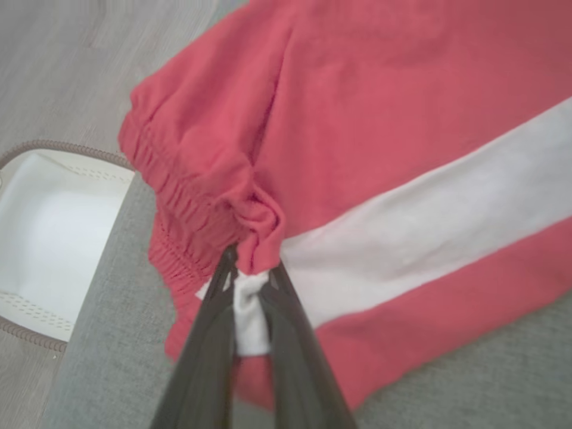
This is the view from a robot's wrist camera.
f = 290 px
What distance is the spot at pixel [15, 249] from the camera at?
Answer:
35.1 centimetres.
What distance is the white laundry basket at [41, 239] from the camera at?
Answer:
36.2 centimetres.
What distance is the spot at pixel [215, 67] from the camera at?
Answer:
10.7 centimetres.
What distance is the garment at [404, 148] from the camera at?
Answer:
10.5 centimetres.
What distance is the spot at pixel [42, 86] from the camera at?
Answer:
57.7 centimetres.
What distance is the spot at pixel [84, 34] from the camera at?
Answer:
61.9 centimetres.
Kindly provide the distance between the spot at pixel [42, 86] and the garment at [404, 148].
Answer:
78.8 centimetres.
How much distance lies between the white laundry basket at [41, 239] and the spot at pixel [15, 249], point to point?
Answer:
3.7 centimetres.
